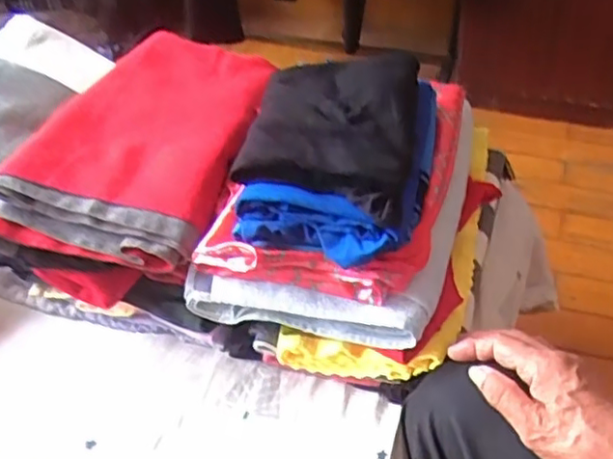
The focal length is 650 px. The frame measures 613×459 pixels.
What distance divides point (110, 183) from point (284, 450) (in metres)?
0.283

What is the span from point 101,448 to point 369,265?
10.82 inches

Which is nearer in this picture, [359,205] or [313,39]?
[359,205]

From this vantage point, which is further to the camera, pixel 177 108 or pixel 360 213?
pixel 177 108

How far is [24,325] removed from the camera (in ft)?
2.182

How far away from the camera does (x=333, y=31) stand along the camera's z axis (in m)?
1.978

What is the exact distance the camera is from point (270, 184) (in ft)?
1.761

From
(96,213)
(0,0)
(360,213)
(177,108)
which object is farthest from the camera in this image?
(0,0)

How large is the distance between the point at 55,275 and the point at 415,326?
0.333 meters

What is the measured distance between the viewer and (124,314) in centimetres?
65.3

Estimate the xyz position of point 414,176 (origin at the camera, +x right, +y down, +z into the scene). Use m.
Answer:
(0.095, -0.046, 0.568)

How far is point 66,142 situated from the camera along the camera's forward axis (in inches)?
25.01

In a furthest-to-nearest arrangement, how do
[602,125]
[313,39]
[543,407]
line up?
[313,39], [602,125], [543,407]

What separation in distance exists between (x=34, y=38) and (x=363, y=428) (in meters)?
0.674

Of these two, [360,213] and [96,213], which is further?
[96,213]

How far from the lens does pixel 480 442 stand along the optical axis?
468mm

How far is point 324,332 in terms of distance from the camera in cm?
55.7

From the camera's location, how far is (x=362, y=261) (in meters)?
0.510

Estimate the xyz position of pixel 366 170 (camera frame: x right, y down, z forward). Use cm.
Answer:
(4.8, -4.8, 52.0)

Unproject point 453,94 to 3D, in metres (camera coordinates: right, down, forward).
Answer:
(0.158, -0.146, 0.696)

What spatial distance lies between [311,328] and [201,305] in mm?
102

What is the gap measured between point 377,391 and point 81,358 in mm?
283

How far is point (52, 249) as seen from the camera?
1.918 ft
